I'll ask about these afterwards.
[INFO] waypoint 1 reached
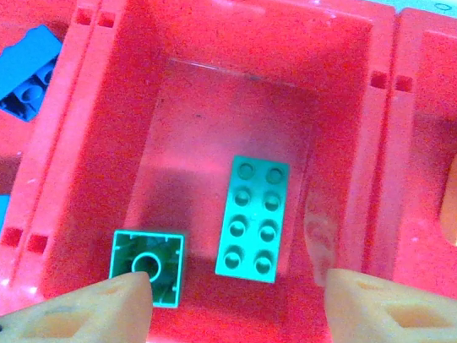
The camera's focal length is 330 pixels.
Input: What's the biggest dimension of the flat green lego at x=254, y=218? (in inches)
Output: Around 2.5 inches
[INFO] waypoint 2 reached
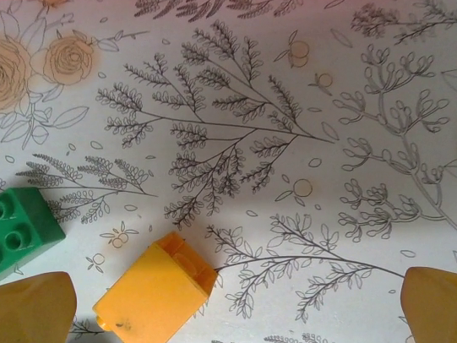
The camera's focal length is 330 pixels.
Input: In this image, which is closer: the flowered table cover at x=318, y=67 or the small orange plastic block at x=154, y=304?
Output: The small orange plastic block
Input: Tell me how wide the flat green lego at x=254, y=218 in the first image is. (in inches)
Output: Around 1.2 inches
